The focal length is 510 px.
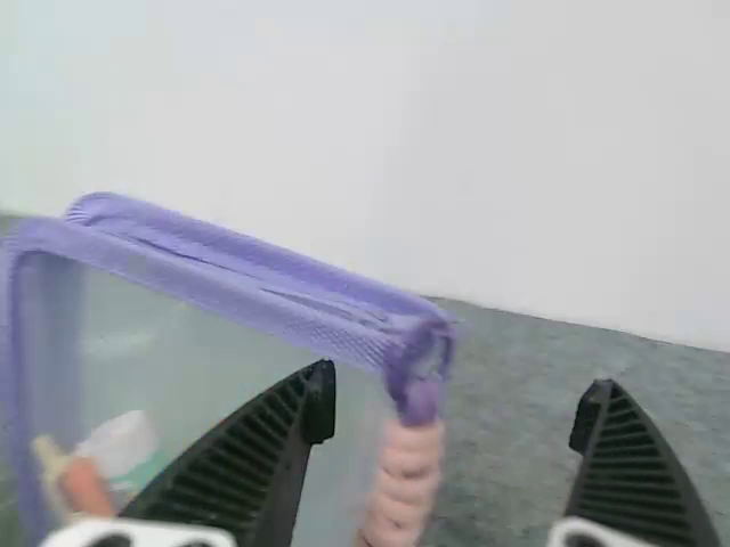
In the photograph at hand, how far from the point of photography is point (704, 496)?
377 millimetres

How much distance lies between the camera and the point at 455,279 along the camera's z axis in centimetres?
53.5

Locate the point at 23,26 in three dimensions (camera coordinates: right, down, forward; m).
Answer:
(-0.319, -0.224, 0.461)

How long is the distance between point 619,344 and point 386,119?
1.069 ft

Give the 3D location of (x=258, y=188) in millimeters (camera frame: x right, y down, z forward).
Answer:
(-117, -85, 507)

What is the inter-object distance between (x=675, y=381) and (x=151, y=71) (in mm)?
567

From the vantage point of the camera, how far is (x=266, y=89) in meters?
0.460

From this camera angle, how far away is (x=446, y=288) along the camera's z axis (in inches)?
21.28

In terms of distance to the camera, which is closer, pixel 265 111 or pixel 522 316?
pixel 265 111

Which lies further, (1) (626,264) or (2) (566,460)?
(1) (626,264)

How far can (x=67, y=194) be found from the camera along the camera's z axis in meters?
0.527

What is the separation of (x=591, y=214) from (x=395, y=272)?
0.648 ft

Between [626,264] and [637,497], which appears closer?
[637,497]

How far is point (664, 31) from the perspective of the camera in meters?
0.400

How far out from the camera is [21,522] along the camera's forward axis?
26.8 centimetres

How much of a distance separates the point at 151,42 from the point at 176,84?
0.039 m

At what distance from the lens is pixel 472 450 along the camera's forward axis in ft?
1.213
